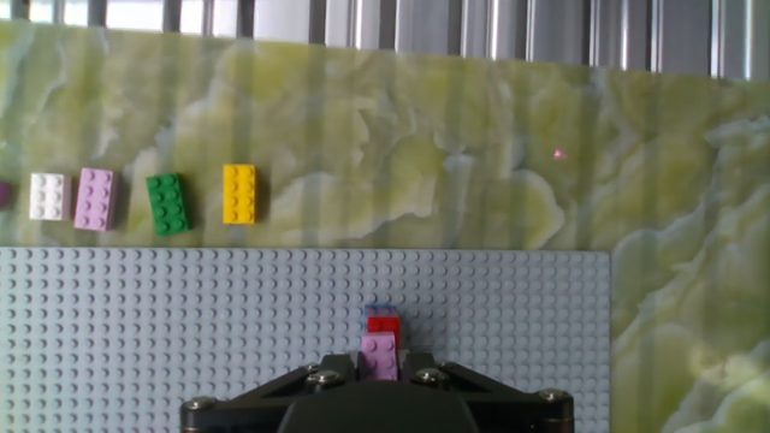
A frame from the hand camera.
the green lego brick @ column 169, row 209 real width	0.6 inches
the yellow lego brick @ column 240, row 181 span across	0.7 inches
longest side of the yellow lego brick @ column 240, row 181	1.2 inches
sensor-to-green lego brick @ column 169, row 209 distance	11.4 inches
